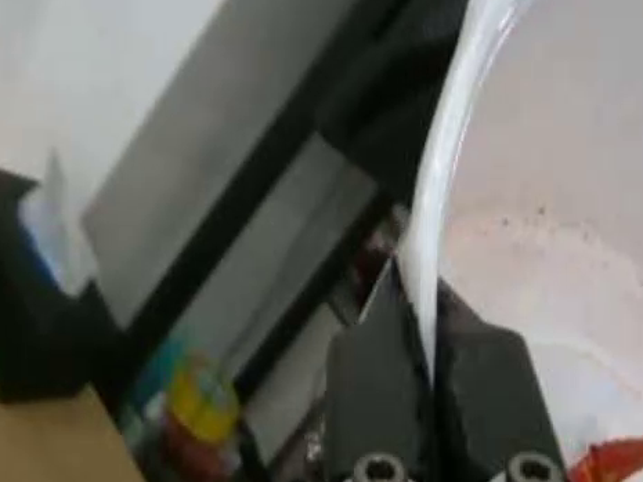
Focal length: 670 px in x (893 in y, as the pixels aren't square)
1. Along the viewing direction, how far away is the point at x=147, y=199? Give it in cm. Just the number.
98.0
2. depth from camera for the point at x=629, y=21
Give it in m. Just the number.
0.181
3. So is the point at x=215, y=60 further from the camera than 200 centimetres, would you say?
no
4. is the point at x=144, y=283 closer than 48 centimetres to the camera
no
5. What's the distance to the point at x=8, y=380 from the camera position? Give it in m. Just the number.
0.716
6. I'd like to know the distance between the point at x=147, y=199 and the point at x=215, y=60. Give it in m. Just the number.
0.193
